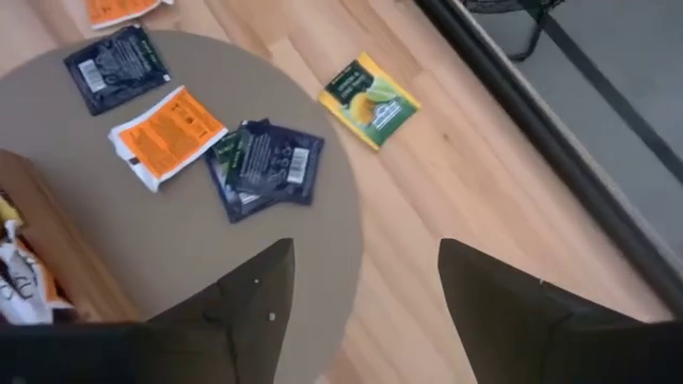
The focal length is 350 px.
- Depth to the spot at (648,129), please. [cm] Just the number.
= 127.8
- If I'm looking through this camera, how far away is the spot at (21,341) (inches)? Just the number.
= 1.3
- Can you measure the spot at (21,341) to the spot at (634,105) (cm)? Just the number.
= 174.8
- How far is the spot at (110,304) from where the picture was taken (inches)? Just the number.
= 10.1
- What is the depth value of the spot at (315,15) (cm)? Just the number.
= 34.2
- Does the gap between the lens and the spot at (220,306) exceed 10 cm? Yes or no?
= no
